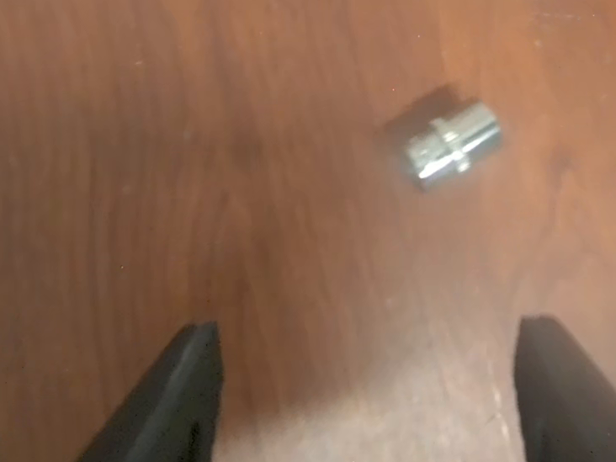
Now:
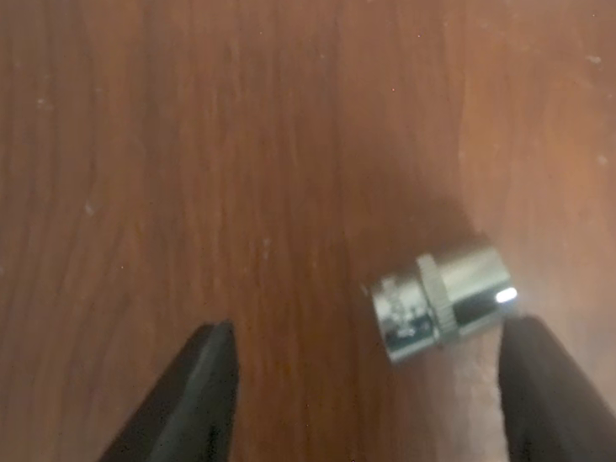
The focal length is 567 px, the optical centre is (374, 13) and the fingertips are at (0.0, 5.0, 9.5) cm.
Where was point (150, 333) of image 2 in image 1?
[246, 217]
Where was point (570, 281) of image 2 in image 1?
[532, 127]
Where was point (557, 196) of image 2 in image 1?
[513, 72]
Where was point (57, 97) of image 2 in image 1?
[150, 58]
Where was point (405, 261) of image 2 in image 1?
[422, 126]
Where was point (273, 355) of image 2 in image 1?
[338, 215]
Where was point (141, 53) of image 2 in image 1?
[207, 17]
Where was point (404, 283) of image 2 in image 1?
[426, 137]
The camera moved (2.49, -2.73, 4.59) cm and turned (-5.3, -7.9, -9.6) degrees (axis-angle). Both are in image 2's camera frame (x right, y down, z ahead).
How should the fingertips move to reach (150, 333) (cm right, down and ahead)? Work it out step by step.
Same point in image 1: (246, 217)
Lens distortion: small
Without the rotation = (246, 217) rotated by (5.3, 7.9, 9.6) degrees = (302, 139)
Disparity in y = 139 - 333 = -194 px
Pixels from centre = 139 - 13 = 126 px
Depth = (focal length * move down - pixels from centre * move ahead) / disparity = (567 * (-2.73) - 126 * 4.59) / (-194) = (-1547.91 - 578.34) / (-194) = -2126.25 / (-194) = 11.0 cm
Right of the camera ~ -4.4 cm
Down from the camera ~ 5.8 cm
Offset = (right, down, depth) - fingertips = (-4.4, 5.8, 11.0) - (0.0, 5.0, 9.5) = (-4.4, 0.8, 1.5) cm
Between the fingers? maybe
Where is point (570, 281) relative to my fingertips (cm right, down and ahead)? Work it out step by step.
Same point in image 1: (532, 127)
Lens distortion: small
Without the rotation = (532, 127) rotated by (5.3, 7.9, 9.6) degrees = (598, 109)
Disparity in y = 109 - 281 = -172 px
Pixels from centre = 109 - 13 = 96 px
Depth = (focal length * move down - pixels from centre * move ahead) / disparity = (567 * (-2.73) - 96 * 4.59) / (-172) = (-1547.91 - 440.64) / (-172) = -1988.55 / (-172) = 11.6 cm
Right of the camera ~ 4.0 cm
Down from the camera ~ 5.1 cm
Offset = (right, down, depth) - fingertips = (4.0, 5.1, 11.6) - (0.0, 5.0, 9.5) = (4.0, 0.1, 2.1) cm
Between the fingers? no
